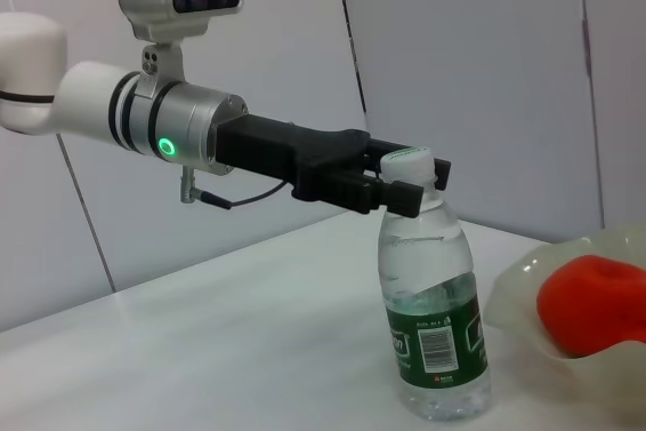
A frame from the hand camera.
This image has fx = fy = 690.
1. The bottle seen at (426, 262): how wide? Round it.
~6 centimeters
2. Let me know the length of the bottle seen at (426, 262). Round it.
~18 centimeters
